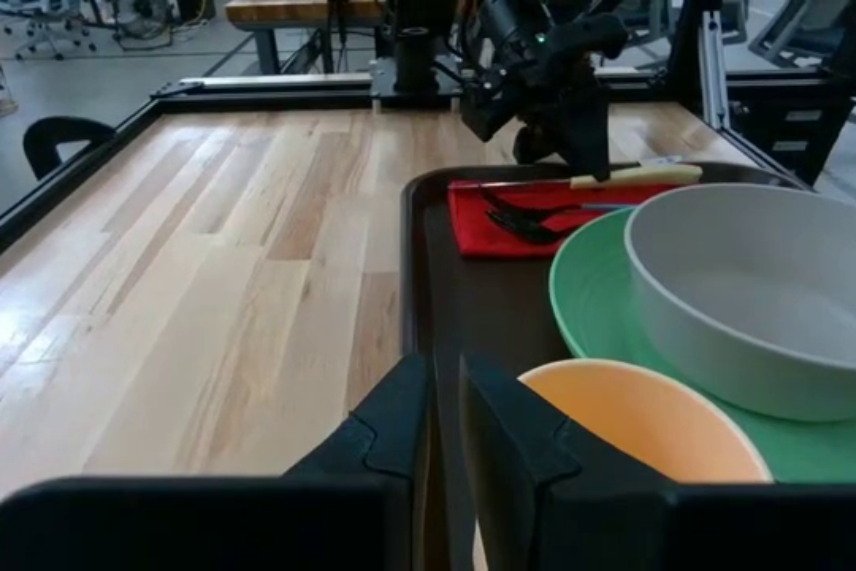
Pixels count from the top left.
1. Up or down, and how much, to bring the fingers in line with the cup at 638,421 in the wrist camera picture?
5.7 cm down
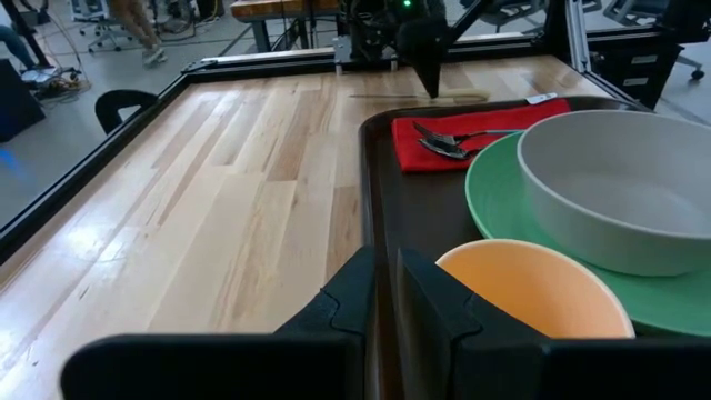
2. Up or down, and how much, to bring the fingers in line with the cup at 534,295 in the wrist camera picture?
5.6 cm down
